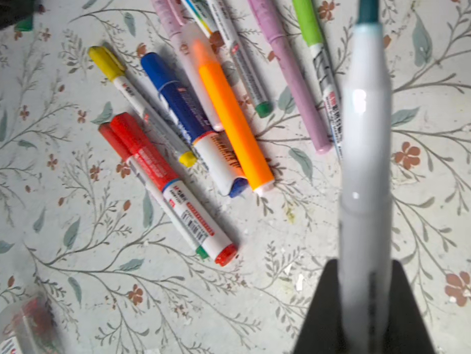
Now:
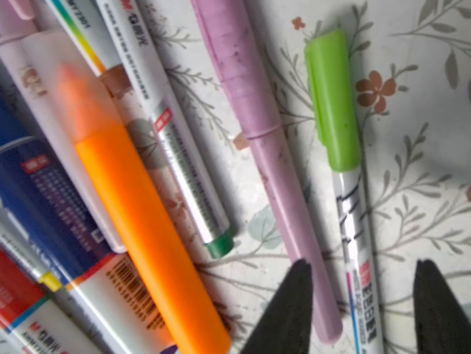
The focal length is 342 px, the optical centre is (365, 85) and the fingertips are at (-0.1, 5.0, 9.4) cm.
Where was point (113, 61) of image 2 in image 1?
[215, 29]
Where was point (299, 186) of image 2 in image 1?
[298, 68]
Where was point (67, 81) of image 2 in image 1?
[196, 43]
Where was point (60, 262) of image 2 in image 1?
[190, 130]
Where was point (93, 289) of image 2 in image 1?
[204, 144]
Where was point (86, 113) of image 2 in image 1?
[203, 55]
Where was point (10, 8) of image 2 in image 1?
[176, 21]
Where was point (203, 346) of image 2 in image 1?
[257, 173]
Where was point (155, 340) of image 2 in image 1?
[234, 171]
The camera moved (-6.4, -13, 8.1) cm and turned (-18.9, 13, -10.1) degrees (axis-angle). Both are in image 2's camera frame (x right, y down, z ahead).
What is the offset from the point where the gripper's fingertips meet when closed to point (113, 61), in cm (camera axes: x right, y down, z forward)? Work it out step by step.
In image 1: (215, 29)
Lens distortion: small
Without the rotation = (215, 29) rotated by (18.9, -13, 10.1) degrees = (106, -162)
Disparity in y = -162 - 61 = -223 px
Pixels from centre = -162 - 85 = -247 px
Depth = (focal length · move down - pixels from centre · move ahead) / disparity = (342 · (-13) - (-247) · 8.1) / (-223) = (-4446 - (-2000.7)) / (-223) = -2445.3 / (-223) = 11.0 cm
Right of the camera = (x - centre x) · depth / focal length = (113 - 365) · 11.0 / 342 = -8.1 cm
Down from the camera = (y - centre y) · depth / focal length = (61 - 85) · 11.0 / 342 = -0.8 cm
From the fingertips = (right, down, depth) - fingertips = (-8.1, -0.8, 11.0) - (-0.1, 5.0, 9.4) = (-8.0, -5.8, 1.6) cm
If I closed now, would that point be between the fingertips? no
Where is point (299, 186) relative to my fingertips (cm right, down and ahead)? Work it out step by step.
In image 1: (298, 68)
Lens distortion: small
Without the rotation = (298, 68) rotated by (18.9, -13, 10.1) degrees = (218, -79)
Disparity in y = -79 - 186 = -265 px
Pixels from centre = -79 - 85 = -164 px
Depth = (focal length · move down - pixels from centre · move ahead) / disparity = (342 · (-13) - (-164) · 8.1) / (-265) = (-4446 - (-1328.4)) / (-265) = -3117.6 / (-265) = 11.8 cm
Right of the camera ≈ -2.3 cm
Down from the camera ≈ 3.3 cm
From the fingertips = (right, down, depth) - fingertips = (-2.3, 3.3, 11.8) - (-0.1, 5.0, 9.4) = (-2.2, -1.7, 2.4) cm
If I closed now, would that point be between the fingertips? no
